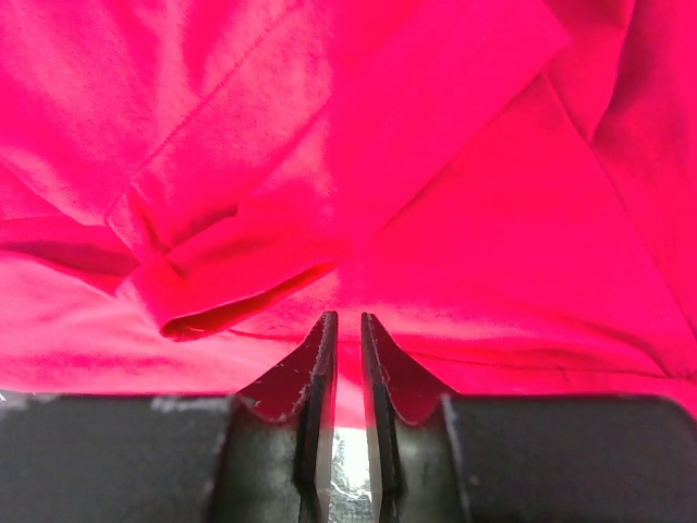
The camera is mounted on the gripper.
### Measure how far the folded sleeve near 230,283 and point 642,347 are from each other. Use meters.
approximately 0.149 m

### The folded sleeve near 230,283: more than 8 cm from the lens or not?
yes

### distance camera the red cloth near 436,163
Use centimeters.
approximately 13.3 cm

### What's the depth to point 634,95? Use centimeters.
approximately 11.3 cm

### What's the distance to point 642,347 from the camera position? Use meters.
approximately 0.143 m

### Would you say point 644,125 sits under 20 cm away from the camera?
yes

